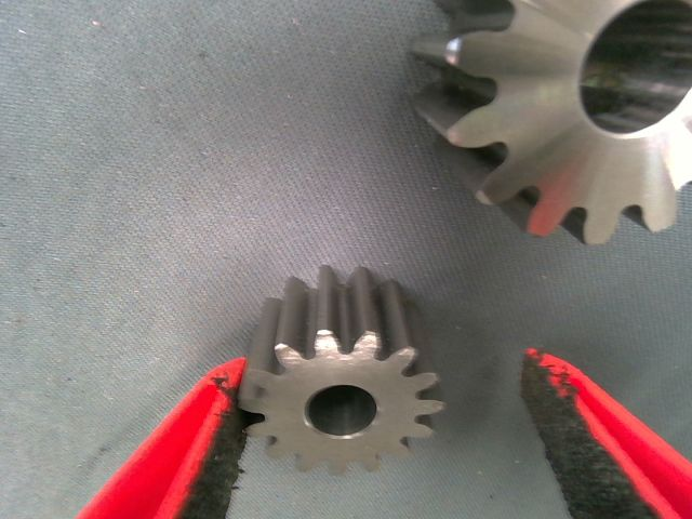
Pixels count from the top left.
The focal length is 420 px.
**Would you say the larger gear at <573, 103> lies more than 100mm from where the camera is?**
Nope.

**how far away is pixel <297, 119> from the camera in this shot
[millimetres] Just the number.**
82

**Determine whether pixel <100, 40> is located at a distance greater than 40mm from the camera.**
Yep.

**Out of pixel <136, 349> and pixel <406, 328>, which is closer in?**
pixel <406, 328>

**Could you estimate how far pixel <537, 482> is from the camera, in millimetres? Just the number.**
136

